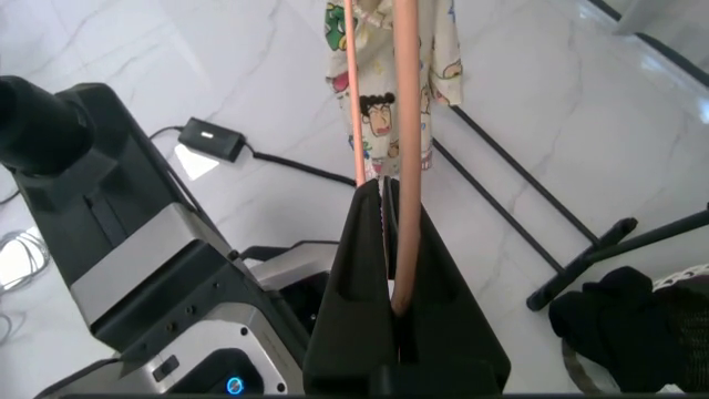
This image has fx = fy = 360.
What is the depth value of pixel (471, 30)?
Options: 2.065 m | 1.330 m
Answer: 1.330 m
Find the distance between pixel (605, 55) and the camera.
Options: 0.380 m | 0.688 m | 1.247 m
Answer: 1.247 m
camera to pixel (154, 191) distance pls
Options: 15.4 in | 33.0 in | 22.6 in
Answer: 15.4 in
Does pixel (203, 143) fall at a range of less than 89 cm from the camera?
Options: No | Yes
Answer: No
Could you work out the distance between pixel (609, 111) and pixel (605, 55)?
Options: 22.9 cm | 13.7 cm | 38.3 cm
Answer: 22.9 cm
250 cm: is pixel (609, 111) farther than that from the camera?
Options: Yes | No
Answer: No
